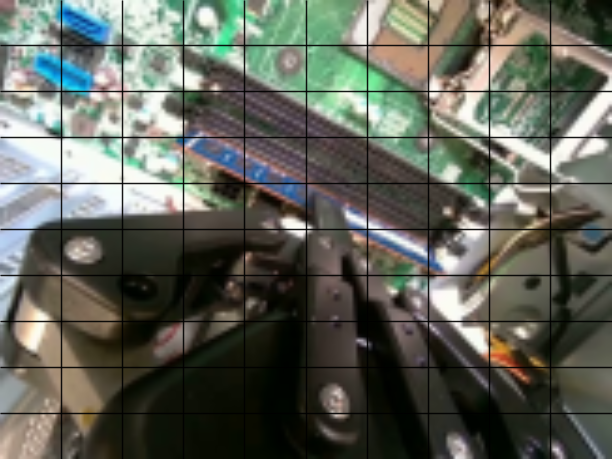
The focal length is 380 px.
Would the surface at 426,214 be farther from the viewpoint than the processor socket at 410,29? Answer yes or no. Yes.
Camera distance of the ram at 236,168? 157 mm.
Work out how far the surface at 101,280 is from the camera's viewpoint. 64 mm.
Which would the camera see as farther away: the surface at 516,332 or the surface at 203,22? The surface at 516,332.
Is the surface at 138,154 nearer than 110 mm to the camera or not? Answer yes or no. No.
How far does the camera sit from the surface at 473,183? 194 mm.
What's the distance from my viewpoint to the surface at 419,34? 163 mm.
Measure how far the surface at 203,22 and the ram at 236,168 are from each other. 65 mm.
